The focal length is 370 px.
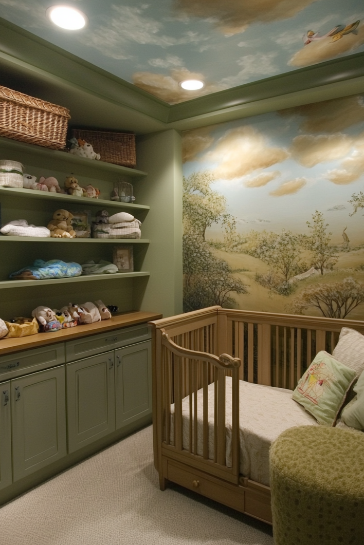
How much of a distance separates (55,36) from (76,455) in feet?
8.85

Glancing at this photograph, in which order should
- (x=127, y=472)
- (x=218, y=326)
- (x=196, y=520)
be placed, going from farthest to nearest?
1. (x=218, y=326)
2. (x=127, y=472)
3. (x=196, y=520)

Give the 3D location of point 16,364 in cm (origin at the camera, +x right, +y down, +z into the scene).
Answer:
(-98, 54, 225)

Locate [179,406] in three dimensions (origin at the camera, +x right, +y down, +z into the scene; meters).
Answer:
(-0.02, 0.79, 2.25)

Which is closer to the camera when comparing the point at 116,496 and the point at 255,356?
the point at 116,496

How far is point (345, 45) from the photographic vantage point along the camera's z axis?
2159 mm

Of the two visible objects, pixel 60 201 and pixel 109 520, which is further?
pixel 60 201

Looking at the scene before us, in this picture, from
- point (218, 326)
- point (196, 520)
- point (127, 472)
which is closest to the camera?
point (196, 520)

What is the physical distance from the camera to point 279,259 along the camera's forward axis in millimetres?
2870

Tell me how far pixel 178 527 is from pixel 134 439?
101 cm

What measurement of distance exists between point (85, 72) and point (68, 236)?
1125 mm

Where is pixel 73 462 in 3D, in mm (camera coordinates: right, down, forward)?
(-750, 1310, 2657)

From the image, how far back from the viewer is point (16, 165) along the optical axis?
7.75 ft

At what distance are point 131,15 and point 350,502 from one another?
2.41 m

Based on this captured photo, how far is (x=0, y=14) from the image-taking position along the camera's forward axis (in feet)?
6.26

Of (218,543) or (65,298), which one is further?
(65,298)

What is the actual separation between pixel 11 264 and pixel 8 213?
14.1 inches

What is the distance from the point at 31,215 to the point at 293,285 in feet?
6.67

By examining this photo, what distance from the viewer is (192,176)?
10.9 ft

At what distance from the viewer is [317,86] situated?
2.43 metres

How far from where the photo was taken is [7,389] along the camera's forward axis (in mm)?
2200

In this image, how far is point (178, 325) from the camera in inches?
102

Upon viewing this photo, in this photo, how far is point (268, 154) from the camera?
9.38ft
